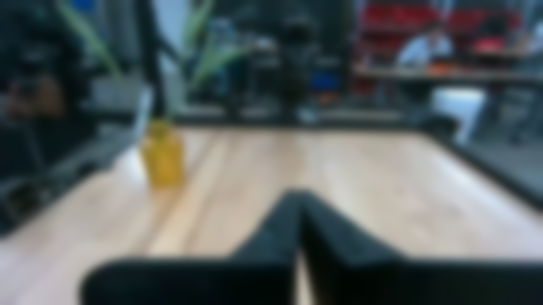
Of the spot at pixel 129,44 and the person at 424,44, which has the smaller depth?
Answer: The person at 424,44.
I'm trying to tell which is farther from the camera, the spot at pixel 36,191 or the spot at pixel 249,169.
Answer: The spot at pixel 249,169.
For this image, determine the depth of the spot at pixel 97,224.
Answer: 1.2 feet.
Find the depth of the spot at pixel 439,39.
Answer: 10.0 feet.
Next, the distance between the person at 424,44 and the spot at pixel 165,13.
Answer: 13.9 feet.
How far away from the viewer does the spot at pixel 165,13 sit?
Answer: 15.9 feet.
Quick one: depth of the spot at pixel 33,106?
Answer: 1.6 feet.
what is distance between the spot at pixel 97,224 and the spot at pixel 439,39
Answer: 12.1 feet.
